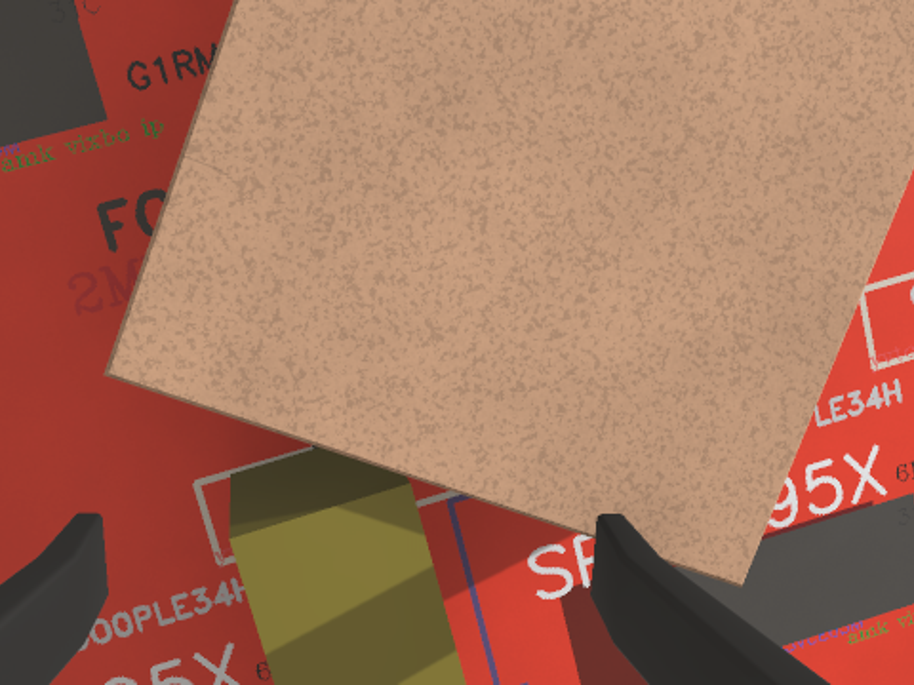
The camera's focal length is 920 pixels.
Operator: How much up-down offset separates the block @ (339, 573) from the TCP's approach line in the tool frame? Use inches. Number only. Count up as positive.
Robot: -0.2
Operator: How much up-down offset separates the box @ (539, 242) from the TCP's approach line in the tool frame? Use inches. Number only. Count up as positive.
Robot: 2.2
Operator: How much up-down offset separates the spot at pixel (153, 8) from the TCP's approach line in the tool frame? Use inches. Number only. Positive means up.
Robot: 3.9
Operator: how far do the fingers have to go forward to get to the box @ (539, 242)
Use inches. Number only.
Robot: 0.4
Operator: Give me the side offset to the box @ (539, 242), measured from the fingertips. Use inches. Number only. Positive means right.
Robot: 1.3
